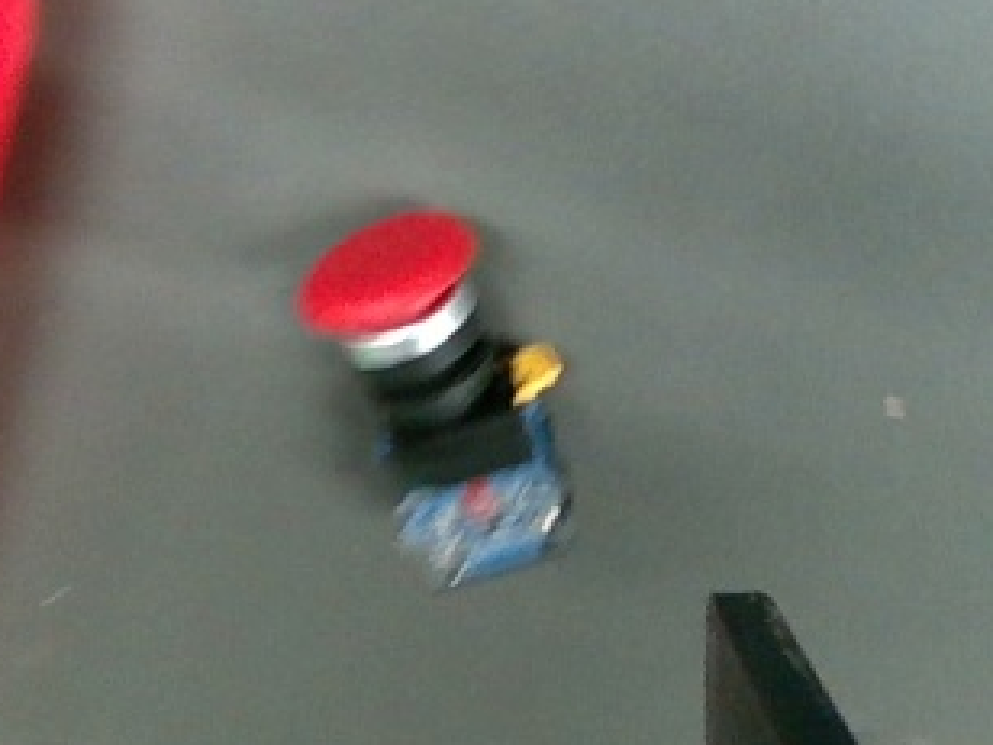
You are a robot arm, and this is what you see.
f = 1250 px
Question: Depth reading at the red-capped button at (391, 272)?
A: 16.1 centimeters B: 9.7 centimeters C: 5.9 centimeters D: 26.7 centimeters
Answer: D: 26.7 centimeters

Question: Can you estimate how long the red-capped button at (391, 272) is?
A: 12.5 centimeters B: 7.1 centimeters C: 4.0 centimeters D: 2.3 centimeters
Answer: C: 4.0 centimeters

